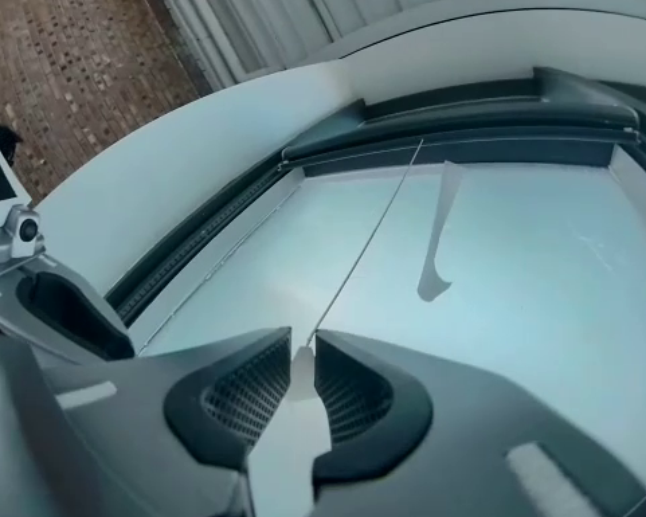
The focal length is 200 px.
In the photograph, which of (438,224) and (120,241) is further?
(120,241)

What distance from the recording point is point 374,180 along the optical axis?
1.371 ft

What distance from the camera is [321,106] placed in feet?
2.31

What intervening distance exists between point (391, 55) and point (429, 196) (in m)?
0.92

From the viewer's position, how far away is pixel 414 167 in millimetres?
385

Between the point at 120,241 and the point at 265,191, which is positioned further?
the point at 265,191

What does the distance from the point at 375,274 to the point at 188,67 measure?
1966mm

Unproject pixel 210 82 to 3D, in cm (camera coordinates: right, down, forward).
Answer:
(-89.9, -139.6, 110.5)

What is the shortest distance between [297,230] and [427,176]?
0.28 metres

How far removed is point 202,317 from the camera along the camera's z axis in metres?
0.32

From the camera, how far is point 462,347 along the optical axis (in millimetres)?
163

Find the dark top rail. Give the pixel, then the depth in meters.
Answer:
(462, 140), 0.288 meters

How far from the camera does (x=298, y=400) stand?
0.18m

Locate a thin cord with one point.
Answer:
(361, 249)

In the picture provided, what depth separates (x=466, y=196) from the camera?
27.8 centimetres

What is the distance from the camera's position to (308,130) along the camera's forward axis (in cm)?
64.0

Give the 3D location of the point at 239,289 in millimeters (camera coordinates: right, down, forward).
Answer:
(-143, 56, 335)

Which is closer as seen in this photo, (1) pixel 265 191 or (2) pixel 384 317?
(2) pixel 384 317

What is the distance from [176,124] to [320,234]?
0.43 meters
